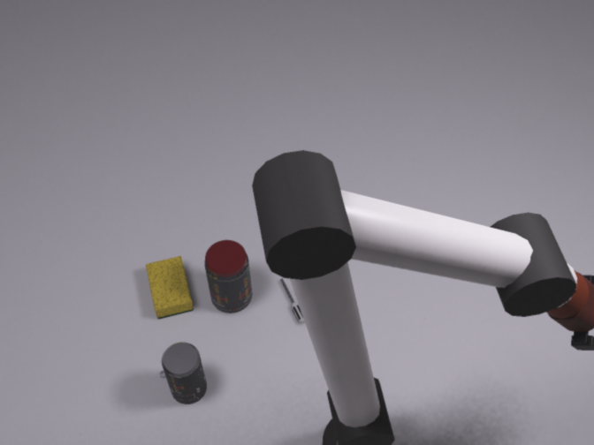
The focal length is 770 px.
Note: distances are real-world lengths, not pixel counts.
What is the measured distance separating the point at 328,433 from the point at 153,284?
0.448 meters

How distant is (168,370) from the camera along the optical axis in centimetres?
129.5

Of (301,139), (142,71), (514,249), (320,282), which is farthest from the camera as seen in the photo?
(142,71)

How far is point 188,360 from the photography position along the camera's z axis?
130.6 cm

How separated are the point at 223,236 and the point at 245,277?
0.684 ft

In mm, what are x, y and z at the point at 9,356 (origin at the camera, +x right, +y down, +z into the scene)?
(-543, 253, 1449)

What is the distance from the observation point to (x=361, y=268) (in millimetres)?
1558

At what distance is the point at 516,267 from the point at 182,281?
0.773 metres

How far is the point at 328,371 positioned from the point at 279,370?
429 mm

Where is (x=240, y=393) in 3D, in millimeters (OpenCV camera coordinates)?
(-102, 311, 1400)

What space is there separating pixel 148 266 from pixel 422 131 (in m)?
0.704

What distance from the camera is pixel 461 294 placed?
1520mm

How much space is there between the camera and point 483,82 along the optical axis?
187.6 centimetres

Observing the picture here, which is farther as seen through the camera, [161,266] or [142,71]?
[142,71]

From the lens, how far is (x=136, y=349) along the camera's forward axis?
1.455 m

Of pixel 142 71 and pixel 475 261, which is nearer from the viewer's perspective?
pixel 475 261

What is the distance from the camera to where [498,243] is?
88.0 centimetres

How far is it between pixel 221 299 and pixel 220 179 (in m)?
0.345

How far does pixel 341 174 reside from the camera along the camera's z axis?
1707mm

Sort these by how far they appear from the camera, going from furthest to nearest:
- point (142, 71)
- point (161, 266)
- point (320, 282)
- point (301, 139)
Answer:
point (142, 71)
point (301, 139)
point (161, 266)
point (320, 282)

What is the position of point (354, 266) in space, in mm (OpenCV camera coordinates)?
(116, 89, 1562)

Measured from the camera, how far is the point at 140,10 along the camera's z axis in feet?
6.741
